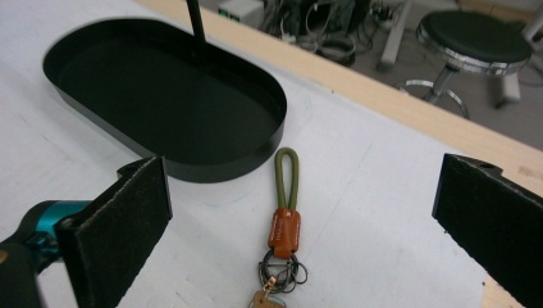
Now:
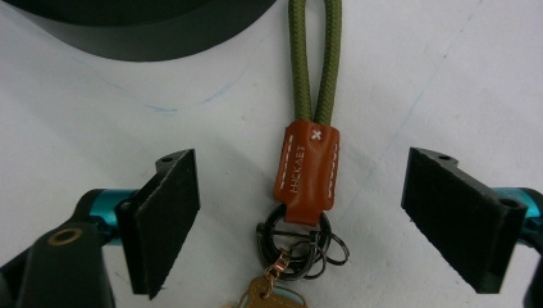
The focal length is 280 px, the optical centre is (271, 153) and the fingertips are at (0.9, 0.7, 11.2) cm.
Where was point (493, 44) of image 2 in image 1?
[372, 177]
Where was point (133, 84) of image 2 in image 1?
[197, 193]
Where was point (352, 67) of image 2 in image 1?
[305, 186]
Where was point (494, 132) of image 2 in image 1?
[379, 216]
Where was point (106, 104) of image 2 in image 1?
[183, 202]
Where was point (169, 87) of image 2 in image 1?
[215, 195]
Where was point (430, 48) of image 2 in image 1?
[342, 179]
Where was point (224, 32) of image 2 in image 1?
[243, 171]
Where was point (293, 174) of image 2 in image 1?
[277, 231]
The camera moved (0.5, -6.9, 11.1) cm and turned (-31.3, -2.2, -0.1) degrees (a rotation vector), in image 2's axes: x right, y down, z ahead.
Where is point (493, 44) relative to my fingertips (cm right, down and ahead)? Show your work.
In image 1: (372, 177)
Lens distortion: small
Corrected for the turn = (372, 177) rotated by (31.3, 2.2, 0.1) degrees = (397, 13)
Disparity in x = 397 - 493 = -96 px
Pixels from centre = 397 - 271 = 126 px
Depth = (focal length * move right - pixels from centre * move ahead) / disparity = (280 * 0.5 - 126 * 11.1) / (-96) = (140 - 1398.6) / (-96) = -1258.6 / (-96) = 13.1 cm
Right of the camera: about 10.6 cm
Down from the camera: about -5.2 cm
From the fingertips = (right, down, depth) - fingertips = (10.6, -5.2, 13.1) - (0.9, 0.7, 11.2) = (9.7, -5.9, 1.9) cm
Between the fingers? no
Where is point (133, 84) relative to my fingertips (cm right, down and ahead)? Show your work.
In image 1: (197, 193)
Lens distortion: small
Corrected for the turn = (197, 193) rotated by (31.3, 2.2, 0.1) degrees = (204, 33)
Disparity in x = 204 - 133 = 71 px
Pixels from centre = 204 - 271 = -67 px
Depth = (focal length * move right - pixels from centre * move ahead) / disparity = (280 * 0.5 - (-67) * 11.1) / 71 = (140 - (-743.7)) / 71 = 883.7 / 71 = 12.4 cm
Right of the camera = (x - centre x) * depth / focal length = (133 - 271) * 12.4 / 280 = -6.1 cm
Down from the camera = (y - centre y) * depth / focal length = (84 - 153) * 12.4 / 280 = -3.1 cm
From the fingertips = (right, down, depth) - fingertips = (-6.1, -3.1, 12.4) - (0.9, 0.7, 11.2) = (-7.0, -3.8, 1.2) cm
Between the fingers? no
